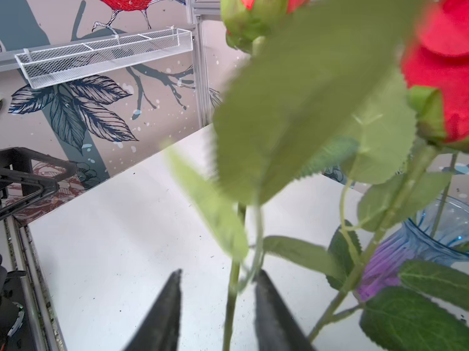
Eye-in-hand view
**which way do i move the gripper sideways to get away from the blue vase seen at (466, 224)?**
left

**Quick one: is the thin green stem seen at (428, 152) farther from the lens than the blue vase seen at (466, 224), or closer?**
closer

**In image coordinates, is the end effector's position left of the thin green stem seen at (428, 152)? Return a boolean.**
True

